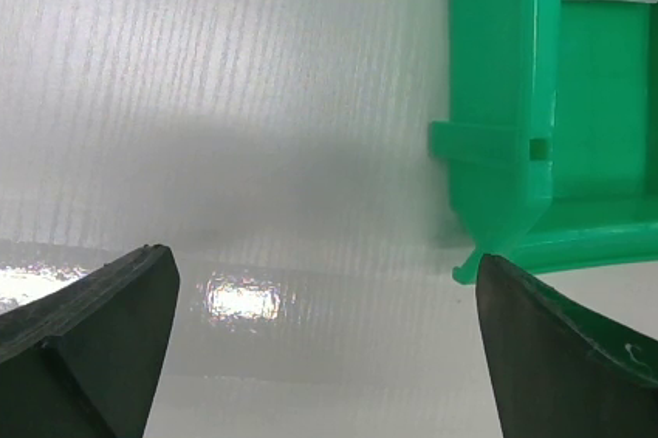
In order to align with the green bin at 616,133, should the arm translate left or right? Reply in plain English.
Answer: To line up with the green bin at 616,133, the gripper must shift right.
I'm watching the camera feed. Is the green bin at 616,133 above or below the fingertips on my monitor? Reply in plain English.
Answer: In the picture, the green bin at 616,133 is above the fingertips.
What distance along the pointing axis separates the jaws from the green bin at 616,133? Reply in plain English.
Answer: Along the tool axis, the green bin at 616,133 sits beyond the tool tip by 113 mm.
